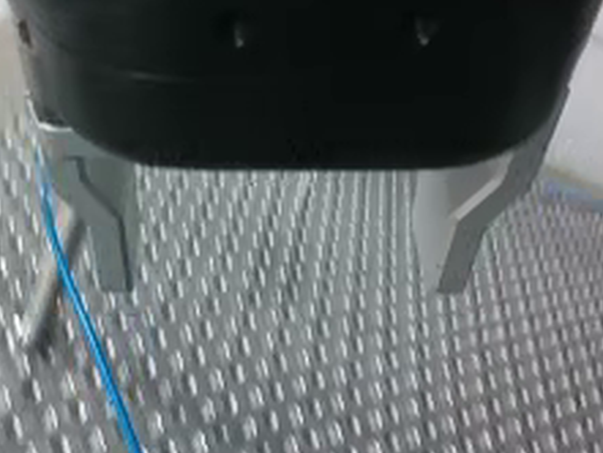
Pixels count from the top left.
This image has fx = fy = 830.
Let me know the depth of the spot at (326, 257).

Approximately 50.1 centimeters

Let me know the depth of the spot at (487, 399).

Approximately 46.0 centimeters

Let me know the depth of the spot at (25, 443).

Approximately 30.5 centimeters

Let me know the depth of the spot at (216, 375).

Approximately 38.1 centimeters

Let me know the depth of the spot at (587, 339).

Approximately 56.1 centimeters

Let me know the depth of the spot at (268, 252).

Approximately 48.0 centimeters

